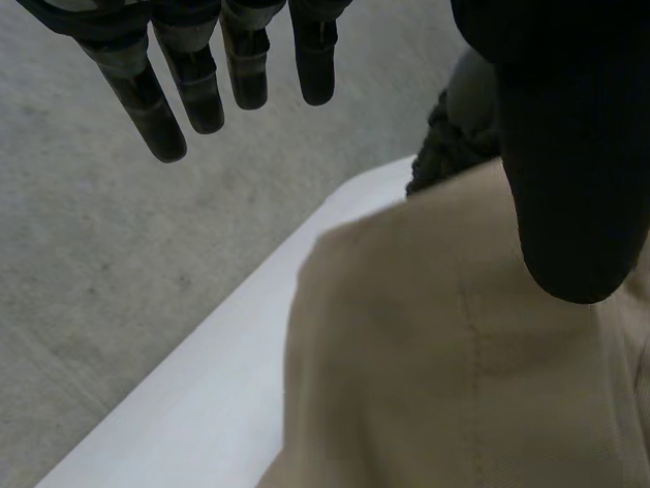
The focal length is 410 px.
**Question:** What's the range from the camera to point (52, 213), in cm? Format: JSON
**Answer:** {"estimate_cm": 57.6}

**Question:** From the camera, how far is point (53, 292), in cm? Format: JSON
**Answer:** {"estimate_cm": 56.5}

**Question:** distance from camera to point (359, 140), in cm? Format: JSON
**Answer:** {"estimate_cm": 98.9}

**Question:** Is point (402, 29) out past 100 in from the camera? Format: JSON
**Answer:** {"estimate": false}

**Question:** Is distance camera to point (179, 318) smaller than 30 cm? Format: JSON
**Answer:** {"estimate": false}

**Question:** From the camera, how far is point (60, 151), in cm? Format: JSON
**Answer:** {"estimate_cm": 59.1}

